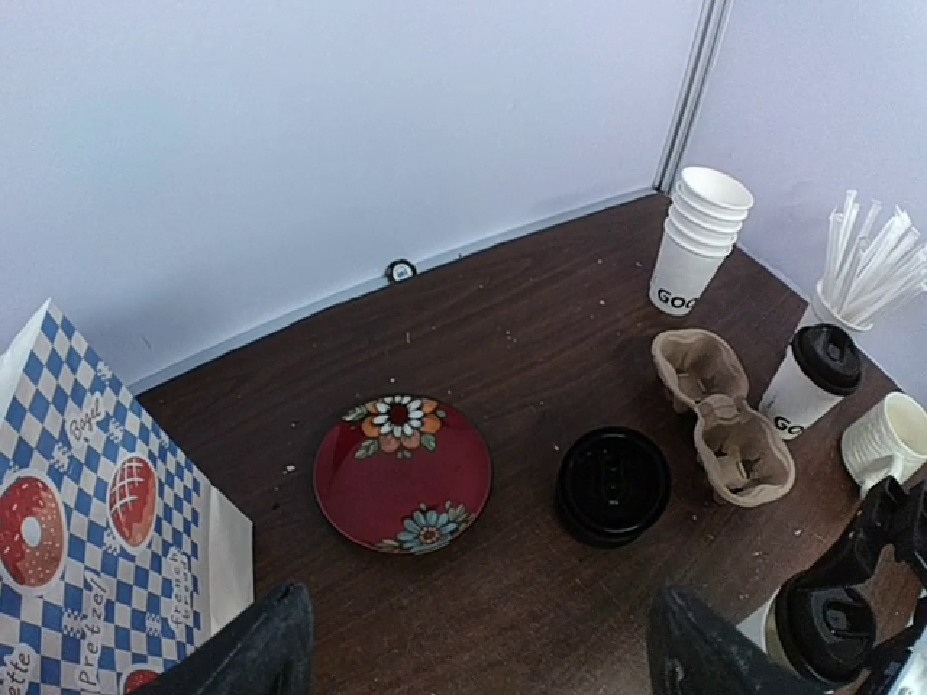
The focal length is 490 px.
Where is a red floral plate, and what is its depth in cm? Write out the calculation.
Position in the image: (403, 469)
Opposite edges: (315, 474), (490, 474)
Span in the image = 490 - 315 = 175 px
Physical span ≈ 15.4 cm
Distance = focal length * physical span / span in the image = 490 * 15.4 / 175 = 43.1 cm
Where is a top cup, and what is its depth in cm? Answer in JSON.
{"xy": [703, 184], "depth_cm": 48.9}
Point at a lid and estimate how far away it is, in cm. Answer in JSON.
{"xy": [613, 481], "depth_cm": 37.1}
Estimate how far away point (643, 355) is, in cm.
54.5
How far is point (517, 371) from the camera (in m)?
0.517
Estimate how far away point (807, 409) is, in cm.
42.6
